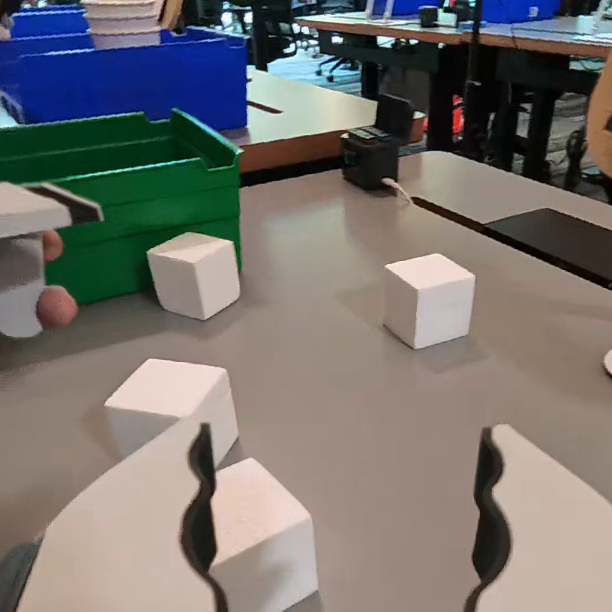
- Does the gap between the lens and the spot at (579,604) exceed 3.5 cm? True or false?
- true
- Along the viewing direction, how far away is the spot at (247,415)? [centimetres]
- That's 38.6 cm.
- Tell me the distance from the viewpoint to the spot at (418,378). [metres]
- It's 0.413 m away.
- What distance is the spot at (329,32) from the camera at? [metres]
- It's roughly 3.214 m from the lens.
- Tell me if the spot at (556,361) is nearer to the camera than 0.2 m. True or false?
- false
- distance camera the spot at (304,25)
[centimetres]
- The depth is 331.2 cm.
